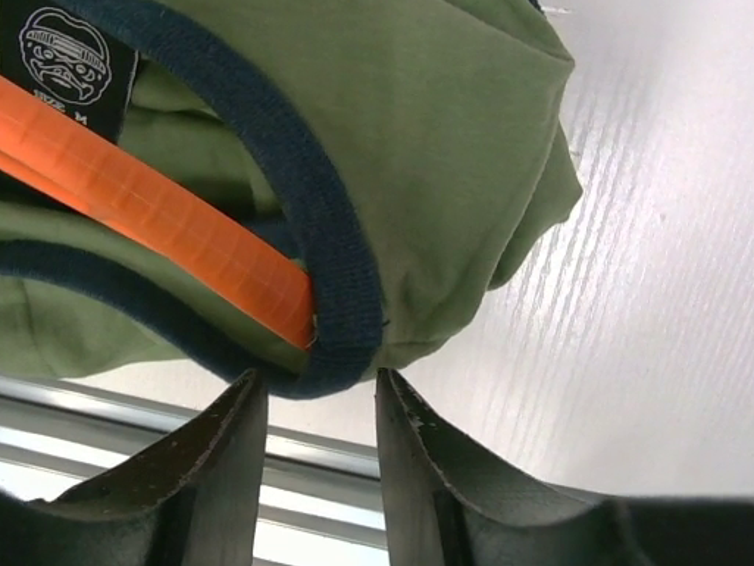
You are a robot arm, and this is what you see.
In 3D, how far are the fingertips from the small dark label located at [56, 55]? (in centimetres) -> 11.7 cm
